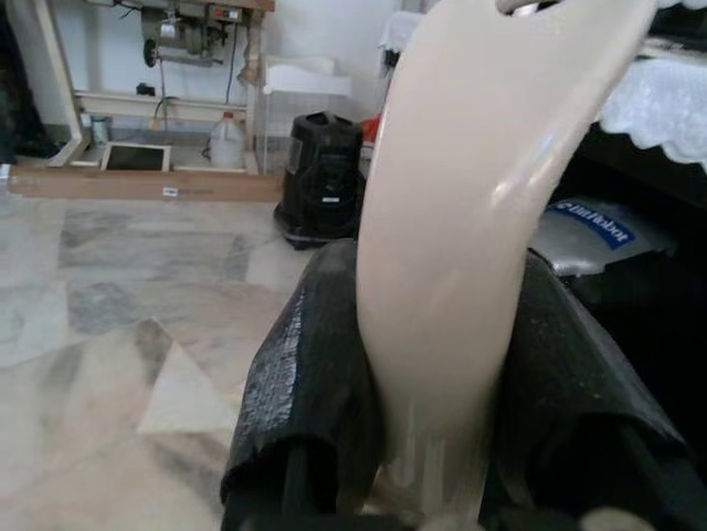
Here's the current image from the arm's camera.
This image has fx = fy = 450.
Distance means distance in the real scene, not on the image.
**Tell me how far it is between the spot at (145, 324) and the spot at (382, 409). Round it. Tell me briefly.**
It's about 45 inches.

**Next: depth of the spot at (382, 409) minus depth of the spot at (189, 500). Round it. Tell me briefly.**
Depth difference is -28 inches.

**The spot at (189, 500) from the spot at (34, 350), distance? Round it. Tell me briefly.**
Roughly 20 inches.

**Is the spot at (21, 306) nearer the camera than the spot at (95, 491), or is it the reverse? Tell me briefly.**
I'd say the spot at (95, 491).

